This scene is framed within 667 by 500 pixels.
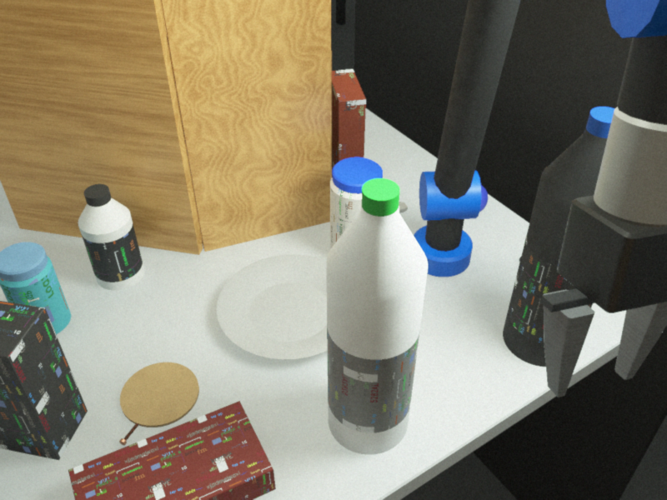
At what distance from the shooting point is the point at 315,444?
27.87 inches

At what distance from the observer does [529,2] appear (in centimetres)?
103.7

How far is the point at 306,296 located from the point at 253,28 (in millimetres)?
336

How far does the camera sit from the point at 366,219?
0.533 metres

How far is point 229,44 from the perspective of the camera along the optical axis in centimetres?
76.5

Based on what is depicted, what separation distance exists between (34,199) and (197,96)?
312 millimetres

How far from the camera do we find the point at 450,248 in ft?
2.911

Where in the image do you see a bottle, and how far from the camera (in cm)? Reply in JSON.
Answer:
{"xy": [373, 323], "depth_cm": 56.6}

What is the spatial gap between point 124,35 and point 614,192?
1.873 feet

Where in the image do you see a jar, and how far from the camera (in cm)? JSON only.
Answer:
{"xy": [33, 282], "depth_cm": 75.9}

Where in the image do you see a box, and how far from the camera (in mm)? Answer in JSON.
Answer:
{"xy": [183, 463], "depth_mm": 649}

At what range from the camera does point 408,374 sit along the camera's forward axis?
25.08 inches

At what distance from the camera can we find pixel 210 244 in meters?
0.937

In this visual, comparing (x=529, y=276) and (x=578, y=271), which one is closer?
(x=578, y=271)

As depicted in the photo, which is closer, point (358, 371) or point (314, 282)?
point (358, 371)

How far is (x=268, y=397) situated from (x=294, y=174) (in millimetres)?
315

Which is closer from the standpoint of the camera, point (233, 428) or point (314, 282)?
point (233, 428)

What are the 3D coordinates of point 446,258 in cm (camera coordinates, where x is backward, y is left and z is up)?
(-87.9, -14.9, -1.2)

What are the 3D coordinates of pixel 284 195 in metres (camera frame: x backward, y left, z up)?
(-0.930, 0.068, 0.076)

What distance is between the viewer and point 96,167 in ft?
2.844
